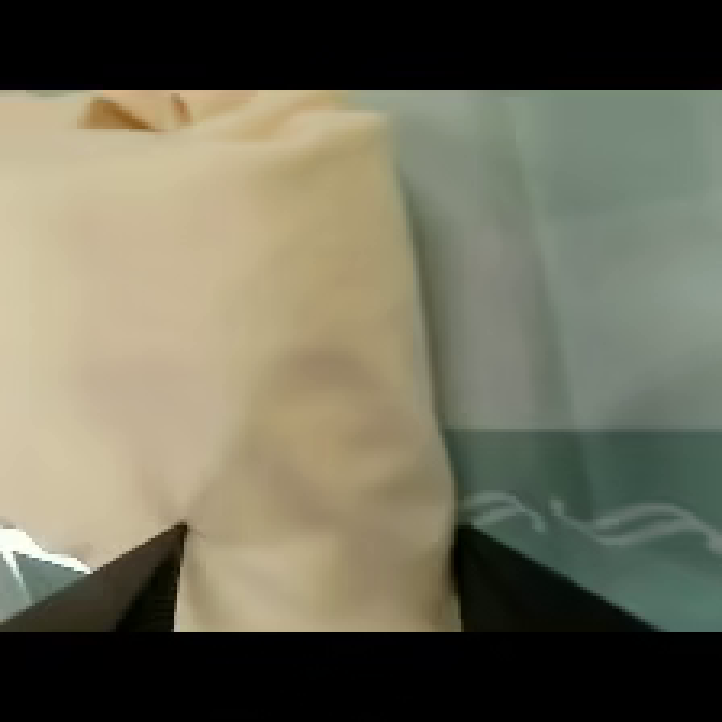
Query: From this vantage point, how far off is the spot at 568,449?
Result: About 15.0 cm.
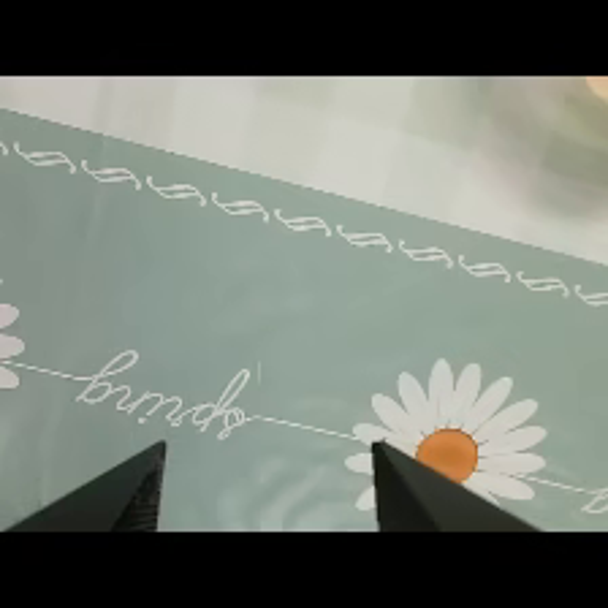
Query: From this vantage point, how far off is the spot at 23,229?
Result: About 33.9 cm.
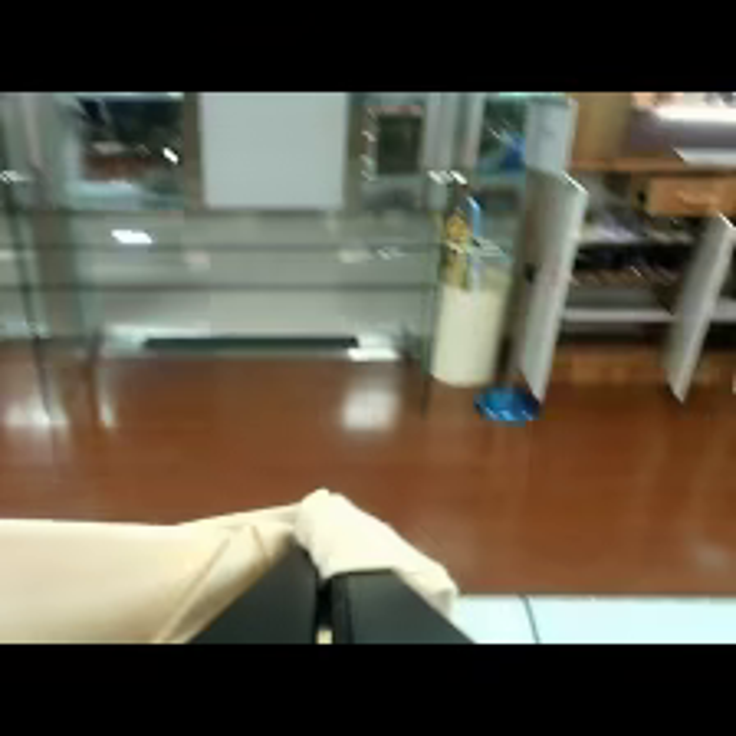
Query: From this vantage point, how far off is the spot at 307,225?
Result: About 167.4 cm.
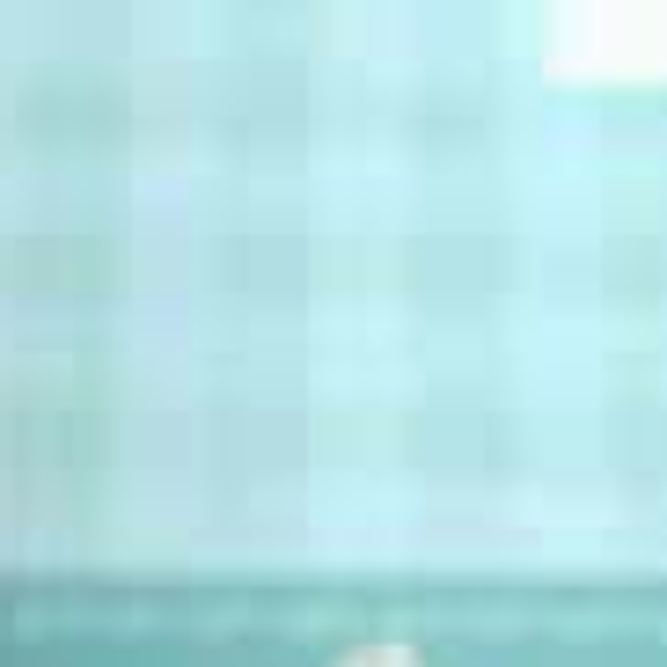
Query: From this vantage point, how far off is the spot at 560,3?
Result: About 76.5 cm.
